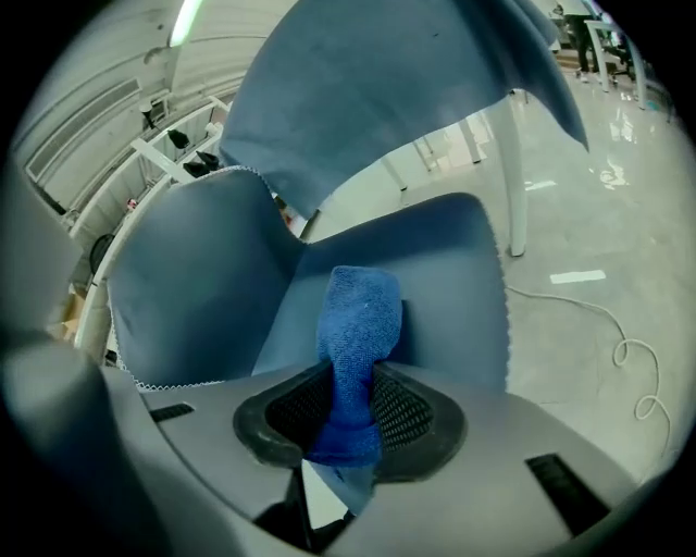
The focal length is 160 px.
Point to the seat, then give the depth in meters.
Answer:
(447, 284), 0.139 meters

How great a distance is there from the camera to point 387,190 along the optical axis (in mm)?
1134

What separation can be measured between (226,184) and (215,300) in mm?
243

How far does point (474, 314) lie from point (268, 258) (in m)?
0.37

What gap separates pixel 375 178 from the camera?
1332 millimetres

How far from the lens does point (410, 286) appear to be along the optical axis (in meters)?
0.17

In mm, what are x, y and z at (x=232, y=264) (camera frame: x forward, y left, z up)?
(290, 240, 28)

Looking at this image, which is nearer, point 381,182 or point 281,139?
point 281,139

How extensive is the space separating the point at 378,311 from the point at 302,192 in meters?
0.41

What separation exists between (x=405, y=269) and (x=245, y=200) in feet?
1.14

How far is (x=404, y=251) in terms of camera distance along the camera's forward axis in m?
0.19

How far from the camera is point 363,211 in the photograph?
3.951ft

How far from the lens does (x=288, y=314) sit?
0.30 m

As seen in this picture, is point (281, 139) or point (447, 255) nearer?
point (447, 255)

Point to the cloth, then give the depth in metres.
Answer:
(355,348), 0.099 metres

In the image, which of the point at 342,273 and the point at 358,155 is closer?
the point at 342,273

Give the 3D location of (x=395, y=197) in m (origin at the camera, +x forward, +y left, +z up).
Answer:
(1.037, -0.305, 0.556)

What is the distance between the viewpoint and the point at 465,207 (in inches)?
6.30

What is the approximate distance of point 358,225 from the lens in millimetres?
291
